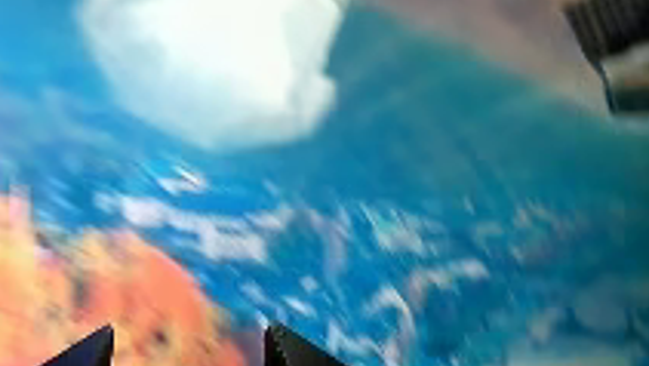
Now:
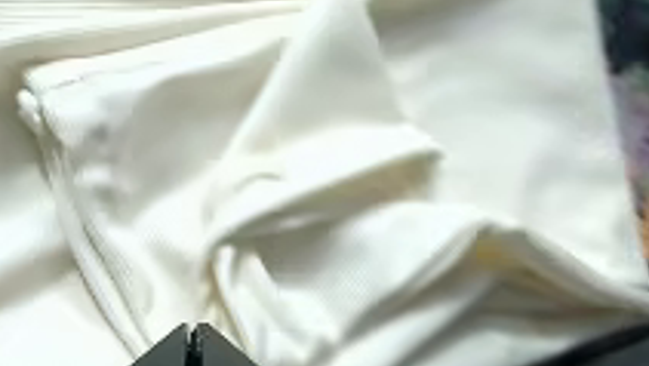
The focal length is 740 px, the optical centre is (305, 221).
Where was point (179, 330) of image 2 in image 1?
on the gripper
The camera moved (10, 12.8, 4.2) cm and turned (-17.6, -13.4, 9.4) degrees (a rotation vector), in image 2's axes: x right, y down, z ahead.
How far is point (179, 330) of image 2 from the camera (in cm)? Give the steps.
Match in image 1: it moves with the camera, so can't triangulate
Estimated depth ≈ 15.7 cm
